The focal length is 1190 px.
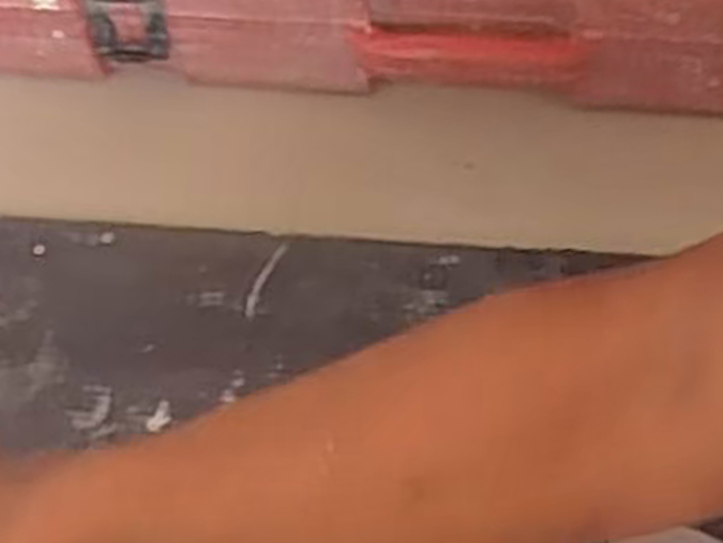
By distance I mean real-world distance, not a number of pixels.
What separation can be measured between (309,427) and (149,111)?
1.562 ft

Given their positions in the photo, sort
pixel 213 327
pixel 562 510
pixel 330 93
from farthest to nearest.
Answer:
pixel 330 93 > pixel 213 327 > pixel 562 510

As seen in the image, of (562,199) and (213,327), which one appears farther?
(562,199)

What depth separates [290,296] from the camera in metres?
0.737

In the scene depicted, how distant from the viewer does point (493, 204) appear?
0.836 meters

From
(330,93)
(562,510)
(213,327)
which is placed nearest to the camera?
(562,510)

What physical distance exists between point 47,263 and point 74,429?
118 mm

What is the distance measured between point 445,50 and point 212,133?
0.192 m

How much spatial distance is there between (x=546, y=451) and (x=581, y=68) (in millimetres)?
393

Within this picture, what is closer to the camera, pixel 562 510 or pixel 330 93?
pixel 562 510

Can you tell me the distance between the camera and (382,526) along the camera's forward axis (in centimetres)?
41.6

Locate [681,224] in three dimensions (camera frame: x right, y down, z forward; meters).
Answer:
(0.228, -0.034, 0.842)

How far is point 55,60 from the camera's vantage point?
2.661 ft

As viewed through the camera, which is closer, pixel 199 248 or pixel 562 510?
pixel 562 510

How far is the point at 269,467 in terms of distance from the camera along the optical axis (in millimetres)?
416

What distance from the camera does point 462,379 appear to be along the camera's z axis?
397mm

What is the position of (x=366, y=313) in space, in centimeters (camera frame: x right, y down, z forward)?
(0.4, 2.6, 72.9)

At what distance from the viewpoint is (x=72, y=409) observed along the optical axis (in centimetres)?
70.3

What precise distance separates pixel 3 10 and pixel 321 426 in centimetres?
47.8

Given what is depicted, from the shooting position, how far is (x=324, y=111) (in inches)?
32.24

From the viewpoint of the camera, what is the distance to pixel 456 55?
28.86 inches

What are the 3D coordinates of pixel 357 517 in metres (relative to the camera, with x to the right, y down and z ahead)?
(-0.001, 0.085, 0.415)
